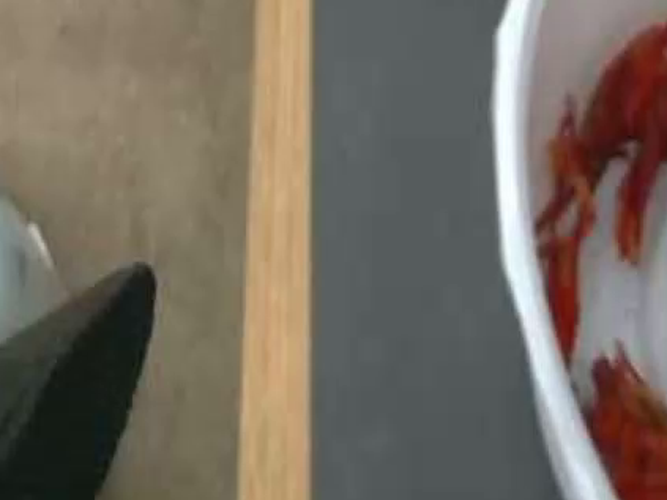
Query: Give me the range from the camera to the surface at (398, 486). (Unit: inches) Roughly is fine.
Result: It's roughly 10 inches from the lens.
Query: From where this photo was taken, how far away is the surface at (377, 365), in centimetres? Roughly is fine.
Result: Approximately 26 centimetres.
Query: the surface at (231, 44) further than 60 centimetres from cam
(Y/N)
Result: Y.
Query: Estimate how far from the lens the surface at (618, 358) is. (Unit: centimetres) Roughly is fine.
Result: Its depth is about 24 centimetres.
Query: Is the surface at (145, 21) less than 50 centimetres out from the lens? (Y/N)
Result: N.
